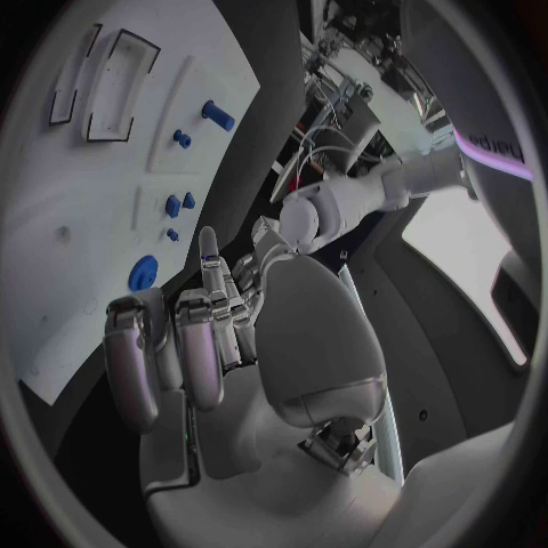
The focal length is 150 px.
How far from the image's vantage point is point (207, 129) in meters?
0.171

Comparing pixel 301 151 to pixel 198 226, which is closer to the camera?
pixel 198 226

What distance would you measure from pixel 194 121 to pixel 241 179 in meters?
0.288

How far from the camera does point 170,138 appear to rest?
127 millimetres

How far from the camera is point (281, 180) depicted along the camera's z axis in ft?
4.394

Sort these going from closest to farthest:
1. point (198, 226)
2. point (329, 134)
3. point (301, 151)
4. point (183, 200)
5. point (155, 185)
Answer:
1. point (155, 185)
2. point (183, 200)
3. point (198, 226)
4. point (329, 134)
5. point (301, 151)

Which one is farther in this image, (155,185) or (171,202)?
(171,202)

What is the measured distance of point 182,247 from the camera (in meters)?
0.321

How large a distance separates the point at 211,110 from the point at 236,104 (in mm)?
80

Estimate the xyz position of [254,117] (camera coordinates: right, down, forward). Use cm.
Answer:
(-3.3, -26.3, 25.7)

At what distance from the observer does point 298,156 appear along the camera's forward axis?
1342 mm

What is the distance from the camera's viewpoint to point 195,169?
20.8cm

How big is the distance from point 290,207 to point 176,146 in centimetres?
19.1

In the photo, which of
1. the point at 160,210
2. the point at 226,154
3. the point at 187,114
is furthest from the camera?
the point at 226,154

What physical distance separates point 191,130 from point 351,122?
60.53 inches

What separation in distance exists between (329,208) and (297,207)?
0.250ft

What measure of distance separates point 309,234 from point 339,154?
1.318 m

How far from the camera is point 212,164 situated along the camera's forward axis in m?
0.247

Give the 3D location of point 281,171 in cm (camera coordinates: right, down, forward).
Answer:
(10.7, -76.0, 130.7)

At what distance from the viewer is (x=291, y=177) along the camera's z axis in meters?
1.663

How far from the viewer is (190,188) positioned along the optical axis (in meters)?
0.225

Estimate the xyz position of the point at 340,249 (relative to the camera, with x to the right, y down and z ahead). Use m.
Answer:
(1.272, -0.348, 2.567)

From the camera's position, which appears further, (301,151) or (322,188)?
(301,151)
